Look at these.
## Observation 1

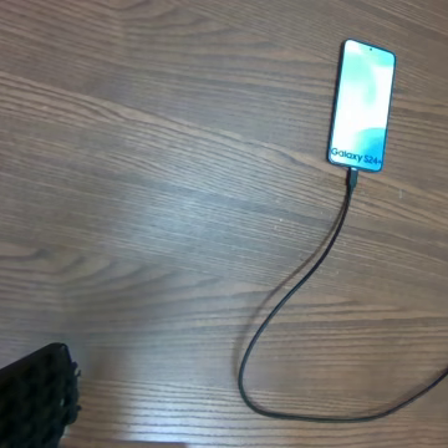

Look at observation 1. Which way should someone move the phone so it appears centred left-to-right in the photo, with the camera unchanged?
left
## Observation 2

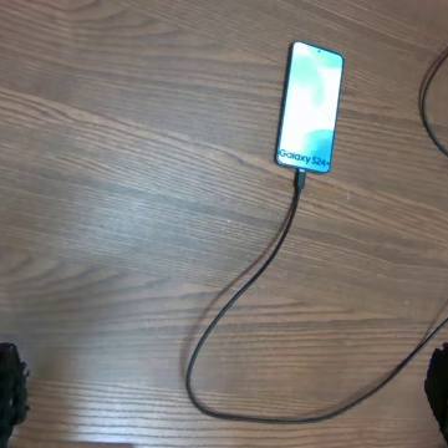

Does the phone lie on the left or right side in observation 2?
right
